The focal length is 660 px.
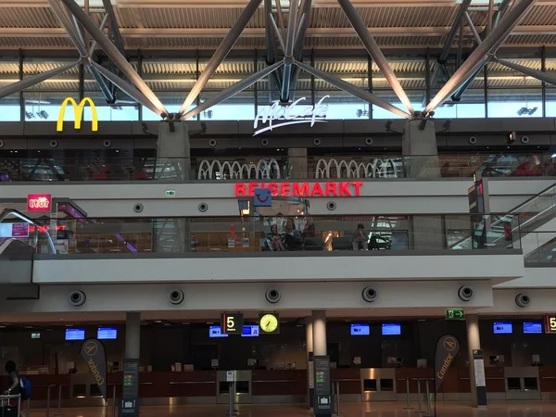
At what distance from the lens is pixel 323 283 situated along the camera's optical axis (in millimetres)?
14117

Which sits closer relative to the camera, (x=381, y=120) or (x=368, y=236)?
(x=368, y=236)

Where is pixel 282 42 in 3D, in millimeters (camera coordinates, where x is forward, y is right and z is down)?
(21453, 135, -5368)

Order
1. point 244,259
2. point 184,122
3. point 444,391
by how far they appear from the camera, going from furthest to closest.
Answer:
point 184,122 > point 444,391 > point 244,259

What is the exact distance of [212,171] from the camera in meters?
21.9

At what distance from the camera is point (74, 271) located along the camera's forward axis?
1334 cm

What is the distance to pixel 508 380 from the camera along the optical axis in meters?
20.4

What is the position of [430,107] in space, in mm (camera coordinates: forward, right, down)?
(22516, 5163, -3437)

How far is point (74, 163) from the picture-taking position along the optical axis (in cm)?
2173

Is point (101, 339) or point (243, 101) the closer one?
point (101, 339)

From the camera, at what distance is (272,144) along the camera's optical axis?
26328 mm

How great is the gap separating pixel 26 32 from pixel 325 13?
11.0 meters

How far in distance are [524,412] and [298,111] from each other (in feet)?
46.2

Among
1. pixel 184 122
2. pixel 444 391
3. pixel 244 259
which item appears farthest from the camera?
pixel 184 122

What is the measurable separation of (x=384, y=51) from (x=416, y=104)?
2.47m

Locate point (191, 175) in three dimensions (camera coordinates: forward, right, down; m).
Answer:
(21.89, -2.85, -1.08)

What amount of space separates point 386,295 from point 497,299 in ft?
11.0

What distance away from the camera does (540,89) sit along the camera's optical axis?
1047 inches

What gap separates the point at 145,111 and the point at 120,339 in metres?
9.02

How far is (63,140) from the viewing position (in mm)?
26016

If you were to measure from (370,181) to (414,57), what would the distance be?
25.5 feet

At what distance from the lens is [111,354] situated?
2223cm

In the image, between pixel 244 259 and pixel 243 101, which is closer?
pixel 244 259
